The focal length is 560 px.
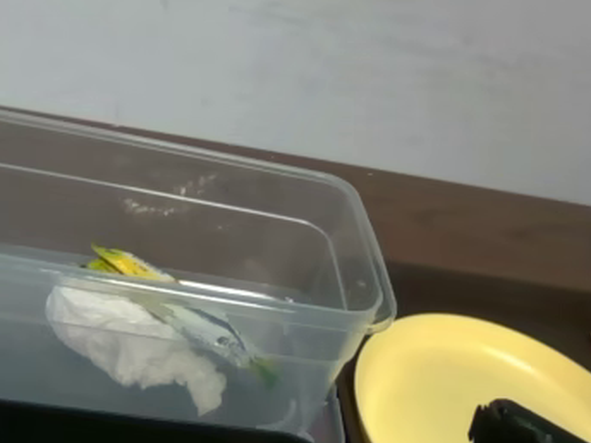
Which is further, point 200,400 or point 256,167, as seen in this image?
point 256,167

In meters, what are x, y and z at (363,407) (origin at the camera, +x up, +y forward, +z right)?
(-0.103, 0.311, 0.036)

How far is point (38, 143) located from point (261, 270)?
0.162m

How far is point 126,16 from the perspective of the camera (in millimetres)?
529

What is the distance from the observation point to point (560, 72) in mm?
627

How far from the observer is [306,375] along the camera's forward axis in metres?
0.262

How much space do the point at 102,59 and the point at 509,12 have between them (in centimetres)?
40.9

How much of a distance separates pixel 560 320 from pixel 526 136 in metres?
0.264

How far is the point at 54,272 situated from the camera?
0.699 feet

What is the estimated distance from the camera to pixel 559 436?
81mm

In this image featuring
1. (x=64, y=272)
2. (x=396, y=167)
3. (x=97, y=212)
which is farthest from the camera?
(x=396, y=167)

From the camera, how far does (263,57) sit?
570mm

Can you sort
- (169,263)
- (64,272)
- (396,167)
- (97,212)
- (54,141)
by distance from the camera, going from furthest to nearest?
(396,167) → (169,263) → (97,212) → (54,141) → (64,272)

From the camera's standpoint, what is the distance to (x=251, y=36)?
55.8cm

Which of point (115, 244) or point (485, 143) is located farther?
point (485, 143)

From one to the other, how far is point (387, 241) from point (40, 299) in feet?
1.135

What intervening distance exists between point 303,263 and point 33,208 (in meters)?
0.174

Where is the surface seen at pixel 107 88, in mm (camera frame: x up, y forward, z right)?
(137, 560, -195)

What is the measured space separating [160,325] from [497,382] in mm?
244

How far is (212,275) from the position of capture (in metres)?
0.376

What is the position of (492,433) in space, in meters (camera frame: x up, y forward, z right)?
(-0.035, 0.094, 0.032)

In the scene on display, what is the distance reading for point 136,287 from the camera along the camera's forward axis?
22.1 centimetres

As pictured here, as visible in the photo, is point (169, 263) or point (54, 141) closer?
point (54, 141)
